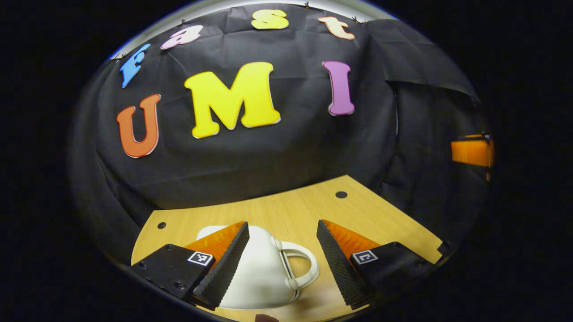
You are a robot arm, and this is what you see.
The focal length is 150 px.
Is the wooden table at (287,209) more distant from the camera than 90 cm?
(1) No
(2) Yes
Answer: (1)
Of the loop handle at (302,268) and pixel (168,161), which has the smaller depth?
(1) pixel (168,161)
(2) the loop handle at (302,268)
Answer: (2)
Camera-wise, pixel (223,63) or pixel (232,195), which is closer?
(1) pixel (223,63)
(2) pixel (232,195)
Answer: (1)
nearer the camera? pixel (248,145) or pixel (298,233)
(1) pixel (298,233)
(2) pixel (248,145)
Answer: (1)
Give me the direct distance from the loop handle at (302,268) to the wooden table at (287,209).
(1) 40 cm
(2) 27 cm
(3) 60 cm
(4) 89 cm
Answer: (2)
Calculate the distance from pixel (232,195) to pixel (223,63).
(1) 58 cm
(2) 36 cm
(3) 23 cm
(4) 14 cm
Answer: (1)
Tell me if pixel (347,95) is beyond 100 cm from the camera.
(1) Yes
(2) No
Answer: (2)
